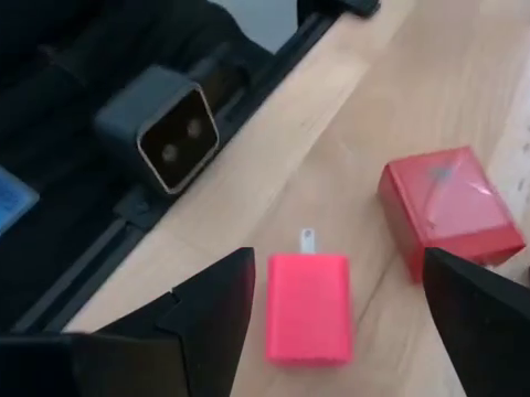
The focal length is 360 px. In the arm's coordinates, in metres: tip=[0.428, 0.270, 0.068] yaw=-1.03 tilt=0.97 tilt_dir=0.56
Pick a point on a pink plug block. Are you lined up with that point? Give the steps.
Pink plug block: pixel (309, 307)
Going straight down, the gripper lands at: (335, 289)
Error right in the image ≈ -0.009 m
Error up in the image ≈ -0.006 m
Image right, in the arm's axes = (cos(yaw), sin(yaw)) = (cos(-1.03), sin(-1.03)) = (0.515, -0.857)
Image up, in the arm's axes = (-sin(yaw), cos(yaw)) = (0.857, 0.515)
Move = error right × image right + error up × image up = -0.009 × (0.515, -0.857) + (-0.006) × (0.857, 0.515) = (-0.010, 0.005) m
Target = tip + move = (0.428, 0.270) + (-0.010, 0.005) = (0.418, 0.275) m
Distance to move = √((-0.010)² + 0.005²) = 0.011 m
Lined up (within 0.02 m)? 0.011 < 0.02, so yes
